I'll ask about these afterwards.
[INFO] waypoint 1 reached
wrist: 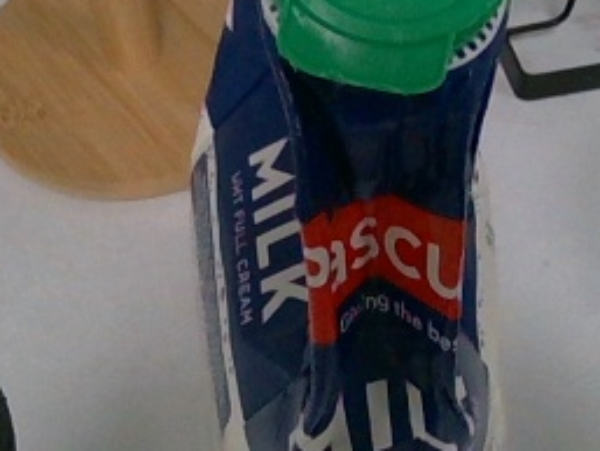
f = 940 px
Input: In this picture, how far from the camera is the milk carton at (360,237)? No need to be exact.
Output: 5 in
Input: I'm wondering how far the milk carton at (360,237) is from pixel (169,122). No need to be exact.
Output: 9 in
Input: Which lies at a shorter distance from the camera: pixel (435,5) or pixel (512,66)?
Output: pixel (435,5)
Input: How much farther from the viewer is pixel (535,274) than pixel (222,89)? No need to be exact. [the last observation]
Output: 4 in
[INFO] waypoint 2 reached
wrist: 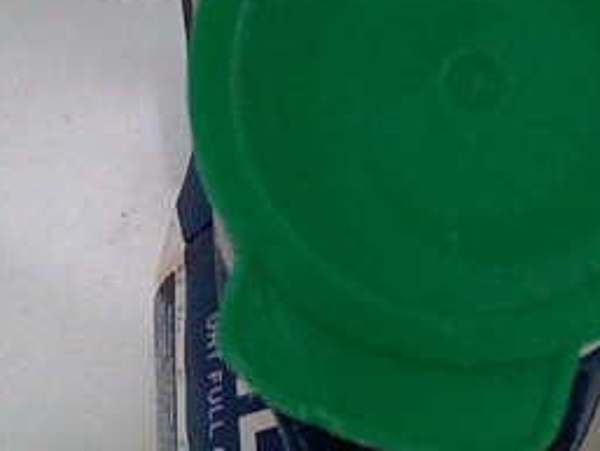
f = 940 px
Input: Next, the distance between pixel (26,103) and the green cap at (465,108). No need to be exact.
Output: 11 in
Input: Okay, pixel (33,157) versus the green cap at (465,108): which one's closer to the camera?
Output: the green cap at (465,108)
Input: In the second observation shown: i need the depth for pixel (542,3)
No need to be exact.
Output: 2 in
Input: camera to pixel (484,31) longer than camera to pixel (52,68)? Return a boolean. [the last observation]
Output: false
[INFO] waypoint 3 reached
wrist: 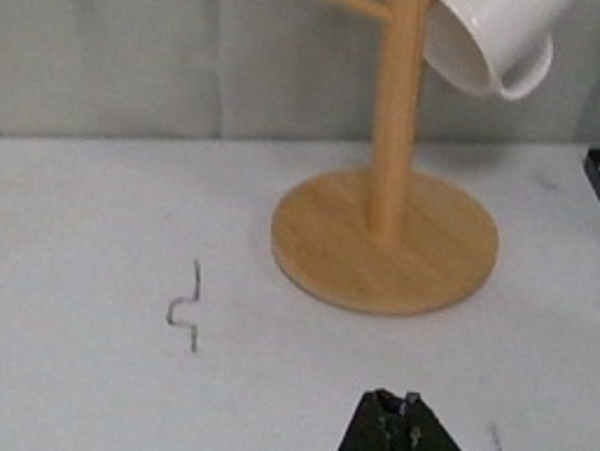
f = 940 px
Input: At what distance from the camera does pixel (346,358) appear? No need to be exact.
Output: 18 in
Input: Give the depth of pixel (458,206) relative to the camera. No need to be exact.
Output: 21 in
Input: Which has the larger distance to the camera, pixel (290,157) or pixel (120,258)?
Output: pixel (290,157)
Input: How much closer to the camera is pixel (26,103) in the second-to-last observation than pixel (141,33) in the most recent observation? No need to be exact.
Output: 9 in
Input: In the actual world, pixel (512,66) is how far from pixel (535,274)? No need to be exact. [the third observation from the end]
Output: 3 in
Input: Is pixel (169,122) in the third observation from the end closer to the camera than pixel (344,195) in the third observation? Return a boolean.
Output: true
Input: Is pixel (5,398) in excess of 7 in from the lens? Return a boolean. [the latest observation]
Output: true
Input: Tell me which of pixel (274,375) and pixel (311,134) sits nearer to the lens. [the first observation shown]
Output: pixel (311,134)
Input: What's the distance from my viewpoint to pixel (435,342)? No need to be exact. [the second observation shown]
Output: 2 in
